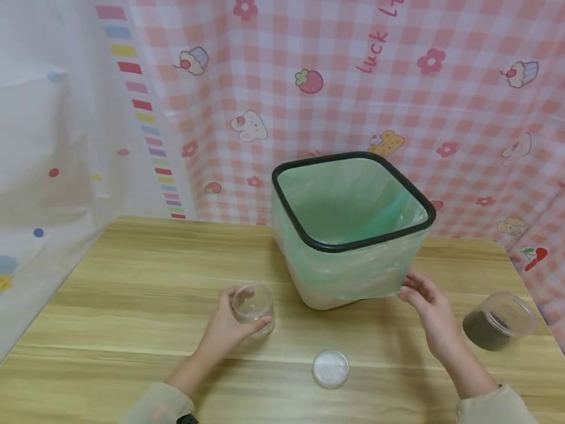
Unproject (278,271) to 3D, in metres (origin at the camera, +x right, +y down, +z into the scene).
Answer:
(-0.007, 0.152, 0.679)

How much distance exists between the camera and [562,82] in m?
0.417

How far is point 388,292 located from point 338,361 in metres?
0.171

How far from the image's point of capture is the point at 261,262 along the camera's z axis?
0.695 meters

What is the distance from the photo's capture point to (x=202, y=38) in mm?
403

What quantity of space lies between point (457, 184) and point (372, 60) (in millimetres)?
339

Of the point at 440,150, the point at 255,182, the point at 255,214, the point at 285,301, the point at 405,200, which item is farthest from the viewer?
the point at 255,214

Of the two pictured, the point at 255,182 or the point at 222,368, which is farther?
the point at 255,182

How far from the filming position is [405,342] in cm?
53.7

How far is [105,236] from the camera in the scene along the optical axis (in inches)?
29.13

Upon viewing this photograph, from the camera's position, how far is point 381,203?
53.8cm

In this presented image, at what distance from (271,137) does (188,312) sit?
41.8cm

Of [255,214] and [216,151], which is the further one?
[255,214]

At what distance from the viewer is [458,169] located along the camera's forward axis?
1.816ft

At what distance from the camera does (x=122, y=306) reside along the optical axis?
2.028 ft

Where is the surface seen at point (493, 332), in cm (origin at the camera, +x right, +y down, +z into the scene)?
(41.5, 26.4, 54.0)

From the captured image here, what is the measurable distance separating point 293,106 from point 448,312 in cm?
42.7

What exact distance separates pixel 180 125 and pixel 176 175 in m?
0.200

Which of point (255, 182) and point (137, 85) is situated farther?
point (255, 182)

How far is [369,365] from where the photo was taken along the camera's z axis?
1.682 ft

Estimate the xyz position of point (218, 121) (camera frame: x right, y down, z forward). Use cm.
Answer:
(-11.5, -18.5, 55.3)

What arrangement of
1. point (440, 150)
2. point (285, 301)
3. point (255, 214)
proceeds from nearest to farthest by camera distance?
point (440, 150) < point (285, 301) < point (255, 214)

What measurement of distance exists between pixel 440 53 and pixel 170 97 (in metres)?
0.400
